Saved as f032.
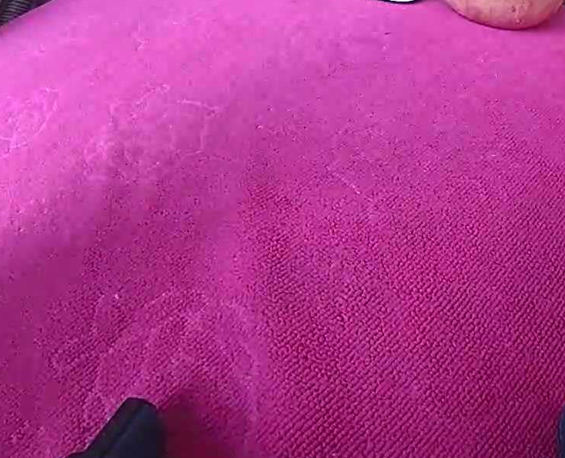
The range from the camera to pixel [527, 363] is 11.0 centimeters.
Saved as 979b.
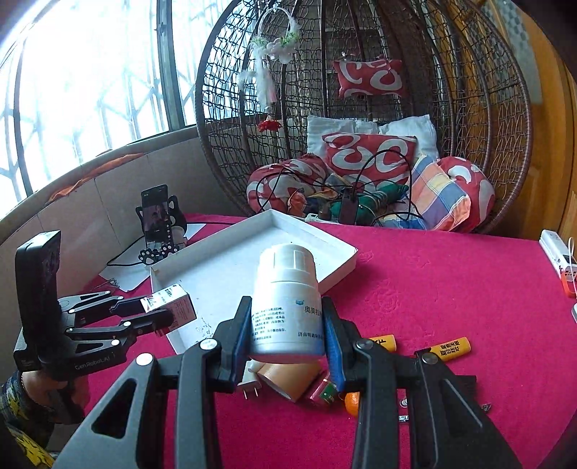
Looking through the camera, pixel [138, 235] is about 57.6 centimeters away.
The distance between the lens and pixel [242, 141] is 72.7 centimeters.
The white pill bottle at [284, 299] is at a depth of 9.8 centimeters.
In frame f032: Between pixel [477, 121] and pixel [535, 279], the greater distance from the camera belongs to pixel [477, 121].
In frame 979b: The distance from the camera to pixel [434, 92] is 59.9 centimeters.
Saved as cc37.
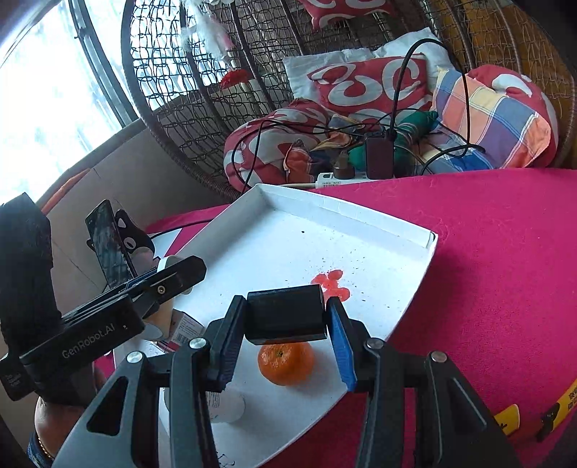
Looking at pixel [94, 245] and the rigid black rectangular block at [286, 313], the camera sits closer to the rigid black rectangular block at [286, 313].
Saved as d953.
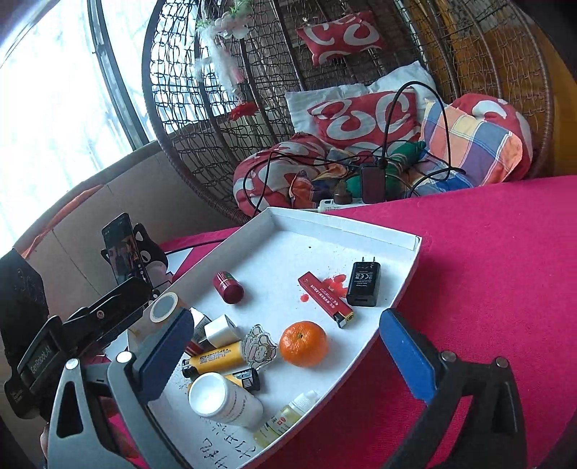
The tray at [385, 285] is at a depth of 20.9 centimeters.
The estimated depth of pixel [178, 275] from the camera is 38.6 centimeters.
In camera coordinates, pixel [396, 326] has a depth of 8.6 centimeters.
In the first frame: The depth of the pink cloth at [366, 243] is 14.4 centimeters.
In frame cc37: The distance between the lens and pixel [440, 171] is 27.5 centimeters.
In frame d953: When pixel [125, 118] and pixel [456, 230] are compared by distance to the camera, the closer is pixel [456, 230].
